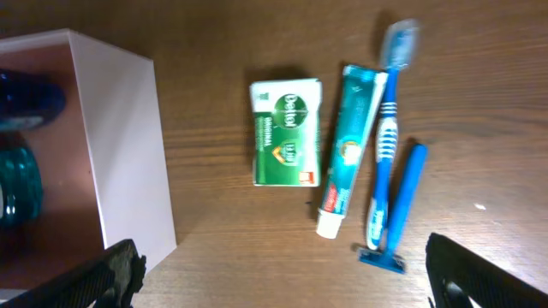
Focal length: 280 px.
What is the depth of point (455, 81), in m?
0.23
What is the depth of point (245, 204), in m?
0.27
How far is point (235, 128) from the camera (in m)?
0.26
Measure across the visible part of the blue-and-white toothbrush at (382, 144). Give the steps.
Real size ≈ 18.9 cm
Opposite edges: (366, 242), (403, 20)
Size in pixels = sqrt((403 - 366)^2 + (242 - 20)^2) = 225 px
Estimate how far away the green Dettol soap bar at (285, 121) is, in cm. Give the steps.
Real size ≈ 8.6 cm
Opposite edges: (285, 80), (285, 185)
Size in pixels = 185 - 80 = 105 px
Distance = focal length * real size / size in pixels = 280 * 8.6 / 105 = 22.9 cm
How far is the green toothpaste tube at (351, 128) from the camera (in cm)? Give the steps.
Real size ≈ 14.9 cm
Opposite edges: (325, 237), (366, 68)
Size in pixels = sqrt((366 - 325)^2 + (237 - 68)^2) = 174 px
Distance = focal length * real size / size in pixels = 280 * 14.9 / 174 = 24.0 cm
